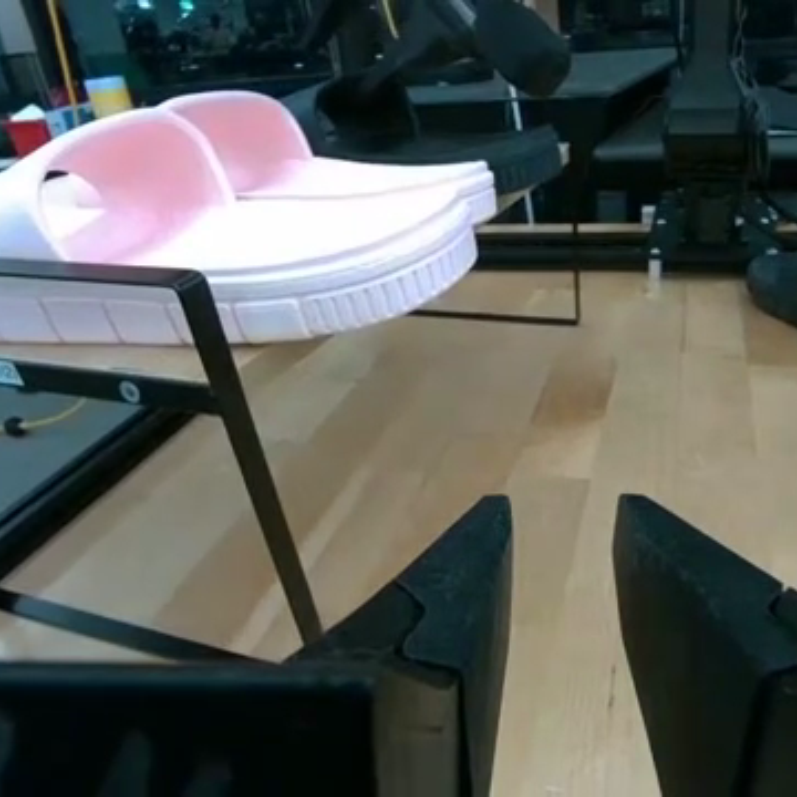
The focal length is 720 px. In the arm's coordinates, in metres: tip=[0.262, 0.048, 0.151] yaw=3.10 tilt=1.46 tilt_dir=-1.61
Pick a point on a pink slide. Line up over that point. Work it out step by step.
Pink slide: pixel (324, 264)
Going straight down, the gripper lands: below the picture
Offset right in the picture ≈ -0.064 m
Offset up in the picture ≈ 0.127 m
Picture right, in the arm's axes = (cos(yaw), sin(yaw)) = (cos(3.10), sin(3.10)) = (-0.999, 0.042)
Picture up, in the arm's axes = (-sin(yaw), cos(yaw)) = (-0.042, -0.999)
Move = offset right × picture right + offset up × picture up = -0.064 × (-0.999, 0.042) + 0.127 × (-0.042, -0.999) = (0.059, -0.130) m
Target = tip + move = (0.262, 0.048) + (0.059, -0.130) = (0.321, -0.082) m
Length of the move = √(0.059² + (-0.130)²) = 0.143 m
Lined up before the move (within 0.02 m)? 0.143 ≥ 0.02, so no
